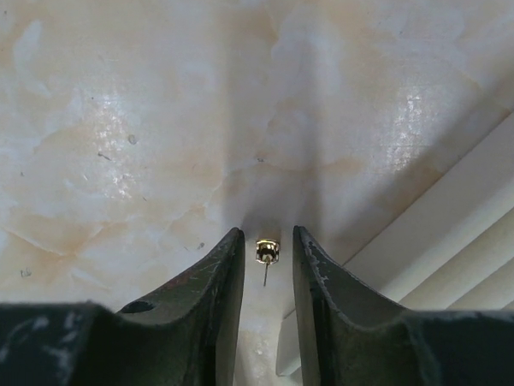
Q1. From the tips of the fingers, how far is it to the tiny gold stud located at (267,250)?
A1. 0.9 centimetres

